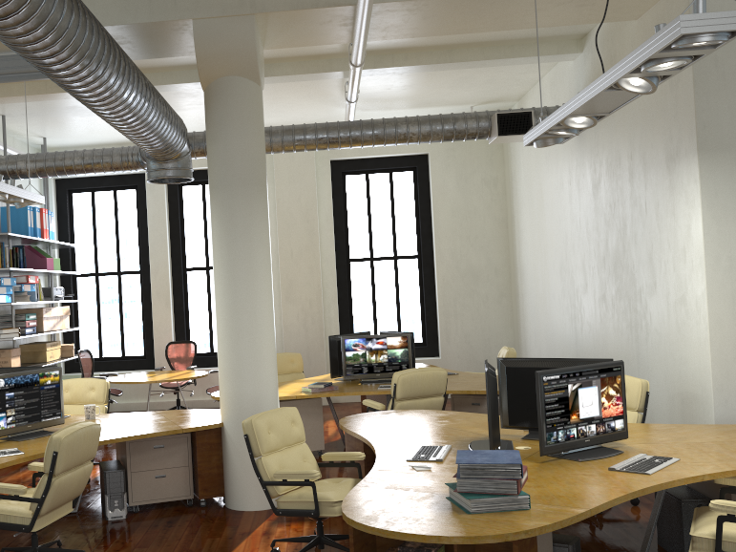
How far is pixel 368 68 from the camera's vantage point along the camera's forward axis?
9628 millimetres

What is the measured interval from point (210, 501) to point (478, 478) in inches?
153

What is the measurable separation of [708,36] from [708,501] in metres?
3.03

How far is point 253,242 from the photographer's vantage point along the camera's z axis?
718 centimetres

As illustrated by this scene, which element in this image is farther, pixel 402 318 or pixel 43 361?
pixel 402 318

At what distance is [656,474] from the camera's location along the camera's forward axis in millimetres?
4926

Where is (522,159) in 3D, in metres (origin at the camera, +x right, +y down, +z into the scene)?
(2.20, -1.69, 12.74)

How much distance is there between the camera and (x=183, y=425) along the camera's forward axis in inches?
281

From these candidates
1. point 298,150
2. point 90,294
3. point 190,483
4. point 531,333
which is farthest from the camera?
point 90,294

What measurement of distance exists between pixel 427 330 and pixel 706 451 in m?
8.62

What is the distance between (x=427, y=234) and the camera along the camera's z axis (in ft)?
46.2

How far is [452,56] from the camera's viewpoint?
968 cm

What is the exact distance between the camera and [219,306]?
7226mm

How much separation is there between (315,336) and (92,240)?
8.12 metres

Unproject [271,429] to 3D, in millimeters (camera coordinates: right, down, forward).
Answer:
(-667, 1057, 5801)

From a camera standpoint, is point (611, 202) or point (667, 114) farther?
point (611, 202)

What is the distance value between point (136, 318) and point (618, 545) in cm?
1528

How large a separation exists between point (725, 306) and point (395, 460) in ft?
10.4

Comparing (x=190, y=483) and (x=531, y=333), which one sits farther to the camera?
(x=531, y=333)

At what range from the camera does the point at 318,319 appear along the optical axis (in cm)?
1355

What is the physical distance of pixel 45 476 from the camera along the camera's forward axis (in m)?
5.26

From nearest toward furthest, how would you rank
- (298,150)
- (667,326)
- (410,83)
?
(667,326)
(298,150)
(410,83)

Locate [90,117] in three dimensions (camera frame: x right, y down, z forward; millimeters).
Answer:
(-3902, -2233, 11529)
